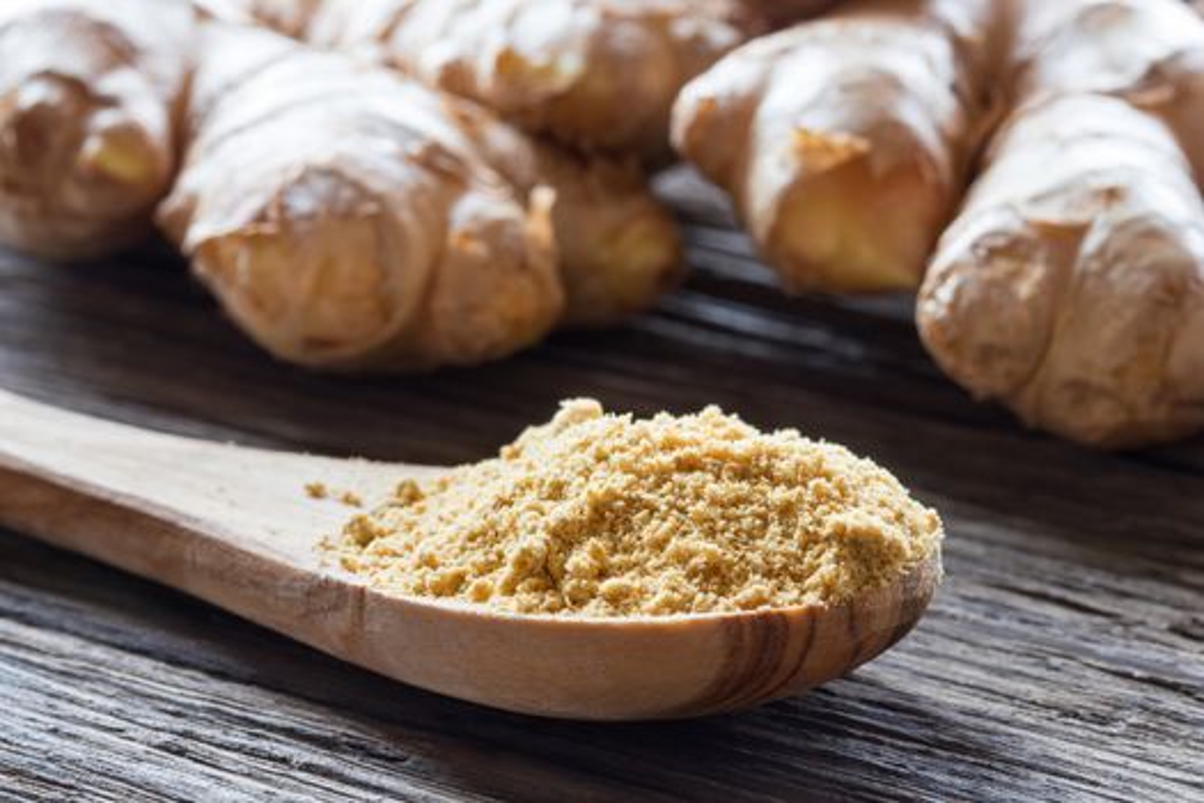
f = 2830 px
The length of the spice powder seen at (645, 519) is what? 6.1 cm.
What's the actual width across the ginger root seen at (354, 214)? 5.3 cm.
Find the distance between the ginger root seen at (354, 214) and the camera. 34.6 cm.
